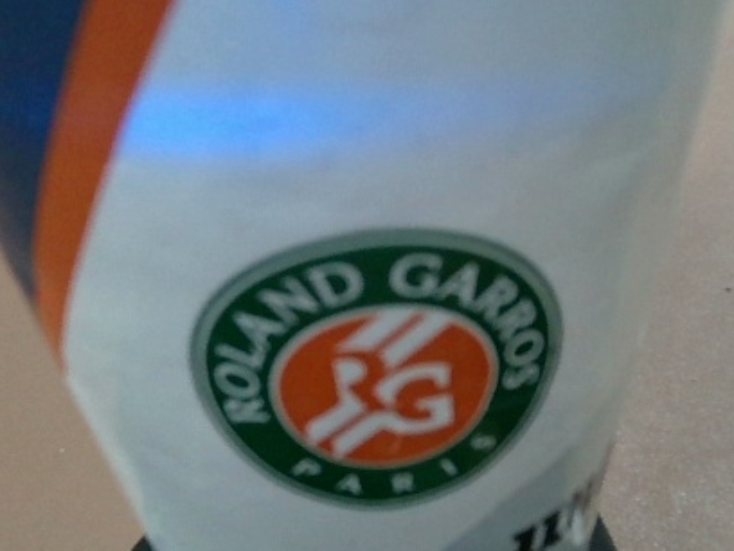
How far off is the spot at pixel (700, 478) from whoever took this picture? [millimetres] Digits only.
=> 174
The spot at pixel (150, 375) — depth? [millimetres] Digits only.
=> 70
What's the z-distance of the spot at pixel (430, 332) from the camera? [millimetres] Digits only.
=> 63
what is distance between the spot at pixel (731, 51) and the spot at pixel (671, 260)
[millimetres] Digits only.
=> 171
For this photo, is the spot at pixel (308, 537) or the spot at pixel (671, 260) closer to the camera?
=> spot at pixel (308, 537)
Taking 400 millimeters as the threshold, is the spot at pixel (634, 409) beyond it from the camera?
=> No.
